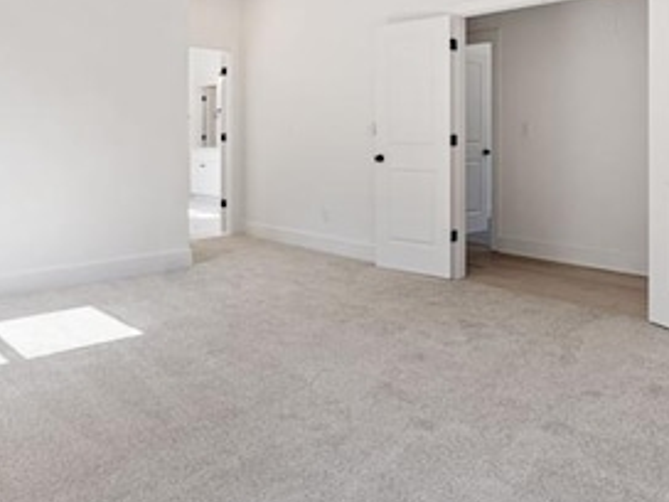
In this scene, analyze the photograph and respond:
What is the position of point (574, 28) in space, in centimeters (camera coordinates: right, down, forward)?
(222, -205, 551)

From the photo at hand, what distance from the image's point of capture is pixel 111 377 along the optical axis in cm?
330

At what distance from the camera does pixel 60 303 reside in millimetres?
4674

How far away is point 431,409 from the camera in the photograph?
278 centimetres

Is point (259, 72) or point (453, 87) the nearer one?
point (453, 87)

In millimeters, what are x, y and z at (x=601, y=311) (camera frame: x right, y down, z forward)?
(1758, 377, 4147)

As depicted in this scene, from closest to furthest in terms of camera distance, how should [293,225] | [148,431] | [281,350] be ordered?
[148,431] < [281,350] < [293,225]

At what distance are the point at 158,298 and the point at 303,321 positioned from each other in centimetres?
121

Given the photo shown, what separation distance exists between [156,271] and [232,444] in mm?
3244

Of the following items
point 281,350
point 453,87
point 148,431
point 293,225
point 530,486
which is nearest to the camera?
point 530,486

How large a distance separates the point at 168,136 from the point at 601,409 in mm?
4143

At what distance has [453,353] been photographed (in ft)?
11.3

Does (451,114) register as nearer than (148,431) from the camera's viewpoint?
No

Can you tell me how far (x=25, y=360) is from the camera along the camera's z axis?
359 centimetres

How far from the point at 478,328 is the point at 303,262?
7.70 ft

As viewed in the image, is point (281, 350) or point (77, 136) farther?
point (77, 136)

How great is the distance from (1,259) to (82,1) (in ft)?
6.55

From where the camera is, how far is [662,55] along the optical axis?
137 inches

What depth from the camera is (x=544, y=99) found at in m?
5.88

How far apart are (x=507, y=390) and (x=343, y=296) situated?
1.89 meters

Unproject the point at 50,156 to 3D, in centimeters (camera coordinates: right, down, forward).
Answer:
(-208, -74, 502)

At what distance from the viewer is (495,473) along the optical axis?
7.43ft

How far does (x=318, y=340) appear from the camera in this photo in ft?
12.2
